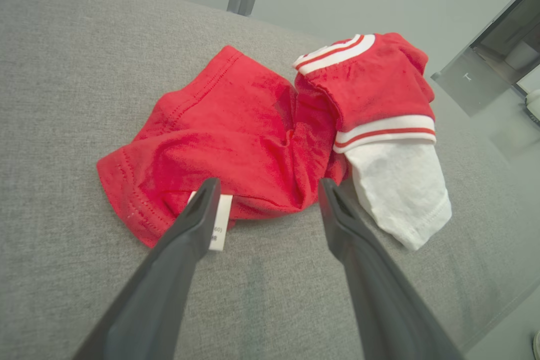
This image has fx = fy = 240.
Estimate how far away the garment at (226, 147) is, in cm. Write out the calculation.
Real size ≈ 23.0 cm
Endpoints: (115, 151), (434, 140)
Size in pixels = √((434 − 115)² + (151 − 140)²) = 319 px
Depth = focal length × real size / size in pixels = 240 × 23.0 / 319 = 17.3 cm
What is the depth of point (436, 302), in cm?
20.4
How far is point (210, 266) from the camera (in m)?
0.146
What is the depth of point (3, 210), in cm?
12.0
